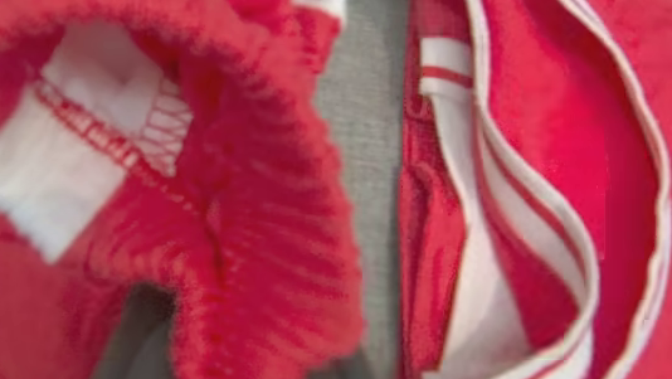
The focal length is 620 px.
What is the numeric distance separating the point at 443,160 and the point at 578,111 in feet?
0.144

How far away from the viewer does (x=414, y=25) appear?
0.621 feet

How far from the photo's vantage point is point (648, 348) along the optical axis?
17.8cm

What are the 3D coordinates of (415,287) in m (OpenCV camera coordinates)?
(0.020, 0.025, 0.165)

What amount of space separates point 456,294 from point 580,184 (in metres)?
0.049

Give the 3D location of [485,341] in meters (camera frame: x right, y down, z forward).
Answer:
(0.036, 0.038, 0.164)

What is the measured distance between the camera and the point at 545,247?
0.536 ft

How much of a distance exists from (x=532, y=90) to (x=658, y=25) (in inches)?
2.07

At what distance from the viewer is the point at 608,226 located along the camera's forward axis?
181 millimetres

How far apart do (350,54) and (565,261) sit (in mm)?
81

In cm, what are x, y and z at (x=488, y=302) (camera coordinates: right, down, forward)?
(3.8, 2.9, 16.7)

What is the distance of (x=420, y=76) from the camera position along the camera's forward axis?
0.570ft

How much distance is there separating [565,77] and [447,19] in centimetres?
4.1

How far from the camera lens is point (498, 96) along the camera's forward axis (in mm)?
172

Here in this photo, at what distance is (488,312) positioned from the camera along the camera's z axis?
0.167 meters

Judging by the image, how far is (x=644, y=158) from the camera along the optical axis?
186mm

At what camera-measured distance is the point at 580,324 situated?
14.4 centimetres
